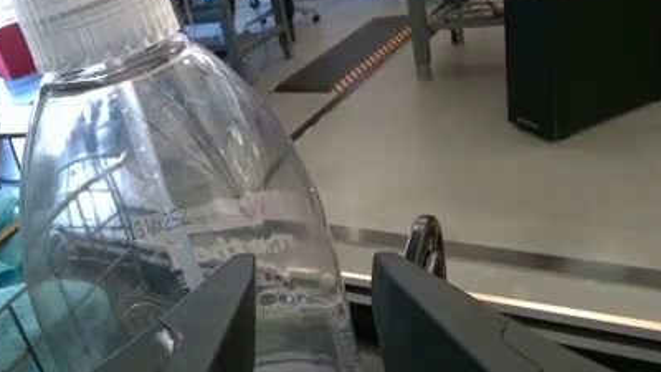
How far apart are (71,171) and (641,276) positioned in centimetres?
166.7

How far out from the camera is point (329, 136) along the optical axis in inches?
103.59

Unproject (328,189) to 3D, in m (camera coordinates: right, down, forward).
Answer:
(-0.015, 0.013, 2.191)

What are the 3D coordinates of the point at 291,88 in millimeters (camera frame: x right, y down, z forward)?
(-247, -603, 3332)

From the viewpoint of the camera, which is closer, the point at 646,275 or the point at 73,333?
the point at 73,333

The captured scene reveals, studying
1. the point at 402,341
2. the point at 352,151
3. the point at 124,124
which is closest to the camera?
the point at 402,341

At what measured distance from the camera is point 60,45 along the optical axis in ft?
0.38

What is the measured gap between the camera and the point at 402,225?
74.25 inches

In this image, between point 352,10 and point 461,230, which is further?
point 352,10

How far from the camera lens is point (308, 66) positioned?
3625 millimetres

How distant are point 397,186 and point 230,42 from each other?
180.5cm

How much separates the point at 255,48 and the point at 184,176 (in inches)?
146.78

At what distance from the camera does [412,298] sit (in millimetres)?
85

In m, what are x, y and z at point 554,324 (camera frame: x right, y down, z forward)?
(0.110, 0.069, 0.277)

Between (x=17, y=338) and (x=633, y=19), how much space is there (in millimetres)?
2330

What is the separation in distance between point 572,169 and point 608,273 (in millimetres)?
568

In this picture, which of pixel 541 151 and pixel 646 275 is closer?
pixel 646 275

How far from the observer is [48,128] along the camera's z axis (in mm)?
124

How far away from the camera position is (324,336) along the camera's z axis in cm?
15.1

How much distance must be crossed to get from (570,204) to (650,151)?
433mm

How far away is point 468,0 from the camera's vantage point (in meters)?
3.03

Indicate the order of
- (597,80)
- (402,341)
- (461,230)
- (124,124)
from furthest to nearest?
(597,80), (461,230), (124,124), (402,341)

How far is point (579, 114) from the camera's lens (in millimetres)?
2171
